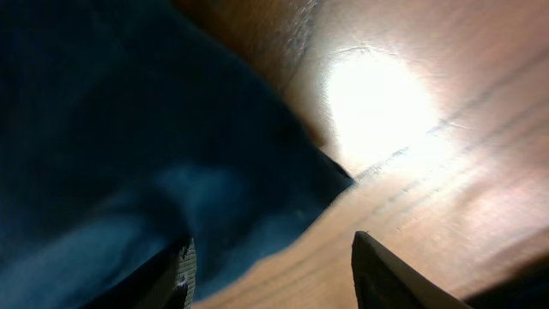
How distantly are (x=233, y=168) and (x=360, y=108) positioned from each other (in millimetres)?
45

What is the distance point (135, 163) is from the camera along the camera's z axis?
0.09 meters

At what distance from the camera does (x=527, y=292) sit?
17.2 centimetres

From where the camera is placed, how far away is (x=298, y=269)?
0.459ft

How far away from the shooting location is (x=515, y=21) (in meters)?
0.07

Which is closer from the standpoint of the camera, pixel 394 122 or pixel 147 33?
pixel 147 33

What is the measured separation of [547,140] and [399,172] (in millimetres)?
53

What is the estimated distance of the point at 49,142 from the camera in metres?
0.08

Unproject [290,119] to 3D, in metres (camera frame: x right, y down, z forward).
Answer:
(0.006, -0.010, 0.086)

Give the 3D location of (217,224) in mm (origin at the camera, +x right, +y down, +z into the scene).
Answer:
(-20, 27, 104)

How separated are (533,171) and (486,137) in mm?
32

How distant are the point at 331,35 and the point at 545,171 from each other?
10.6 centimetres

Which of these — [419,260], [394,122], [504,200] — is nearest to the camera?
[394,122]

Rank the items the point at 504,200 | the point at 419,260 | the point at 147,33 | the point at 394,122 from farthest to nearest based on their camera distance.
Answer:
the point at 419,260, the point at 504,200, the point at 394,122, the point at 147,33

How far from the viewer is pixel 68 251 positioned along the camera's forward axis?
10.3 cm

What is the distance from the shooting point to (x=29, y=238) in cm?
9.8

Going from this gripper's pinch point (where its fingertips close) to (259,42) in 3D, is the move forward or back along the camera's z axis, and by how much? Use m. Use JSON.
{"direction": "back", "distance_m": 0.021}

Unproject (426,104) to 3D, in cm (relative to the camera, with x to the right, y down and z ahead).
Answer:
(4.9, -1.6, 8.8)

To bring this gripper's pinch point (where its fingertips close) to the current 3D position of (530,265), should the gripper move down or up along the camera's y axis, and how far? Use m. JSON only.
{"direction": "down", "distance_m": 0.027}

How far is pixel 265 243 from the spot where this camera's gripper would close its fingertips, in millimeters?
18

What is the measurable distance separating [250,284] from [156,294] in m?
0.09

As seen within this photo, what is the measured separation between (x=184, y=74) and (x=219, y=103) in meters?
0.01

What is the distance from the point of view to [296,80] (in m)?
0.08

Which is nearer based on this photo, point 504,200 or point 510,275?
point 504,200

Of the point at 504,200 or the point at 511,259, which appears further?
the point at 511,259

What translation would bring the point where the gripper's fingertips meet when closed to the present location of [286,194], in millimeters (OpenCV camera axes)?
(5, -20, 5)

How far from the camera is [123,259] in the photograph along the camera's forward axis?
0.11 m
